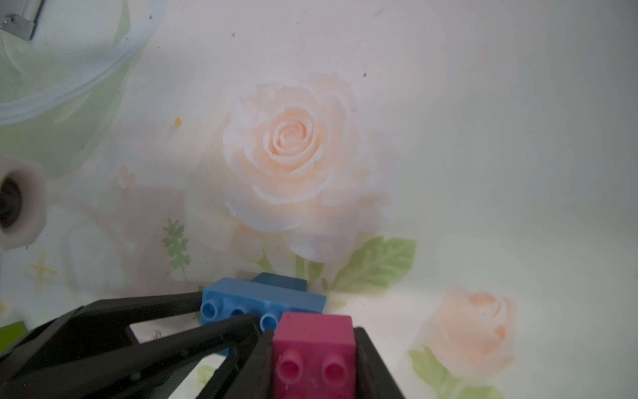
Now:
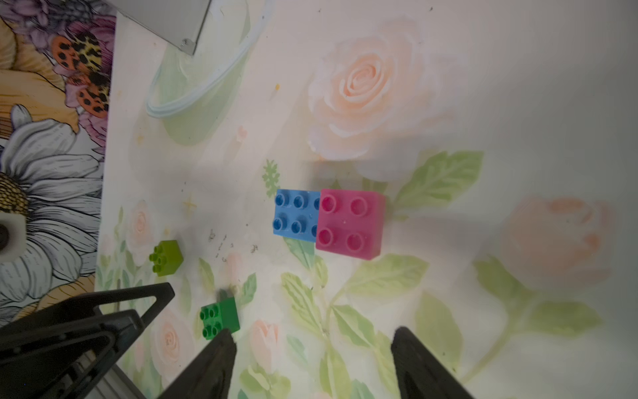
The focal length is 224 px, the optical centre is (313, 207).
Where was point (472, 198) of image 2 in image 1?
[407, 287]
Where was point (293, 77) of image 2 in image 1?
[201, 113]
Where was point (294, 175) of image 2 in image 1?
[208, 243]
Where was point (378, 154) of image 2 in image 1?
[312, 230]
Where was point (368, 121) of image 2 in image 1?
[300, 189]
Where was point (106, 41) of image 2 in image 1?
out of view
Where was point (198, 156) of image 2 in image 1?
[54, 199]
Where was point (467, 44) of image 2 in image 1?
[401, 124]
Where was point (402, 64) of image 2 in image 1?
[337, 129]
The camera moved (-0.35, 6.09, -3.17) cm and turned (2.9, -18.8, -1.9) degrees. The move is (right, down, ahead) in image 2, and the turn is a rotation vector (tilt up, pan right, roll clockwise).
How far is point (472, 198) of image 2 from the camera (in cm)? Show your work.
Match in image 1: (407, 287)
Lens distortion: small
With the camera's turn undone = (407, 287) rotated by (-2.9, 18.8, 1.9) degrees = (512, 326)
Parallax in y = 326 − 198 = 128 px
Pixels from centre = 326 − 207 = 119 px
Depth = (focal length × move down − pixels from centre × move ahead) ÷ parallax = (224 × 6.09 − 119 × (-3.17)) ÷ 128 = (1364.16 − (-377.23)) ÷ 128 = 1741.39 ÷ 128 = 13.6 cm
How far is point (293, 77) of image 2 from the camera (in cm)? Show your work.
Match in image 1: (201, 113)
Lens distortion: small, but non-square pixels can throw off triangulation
Depth ≈ 21.9 cm
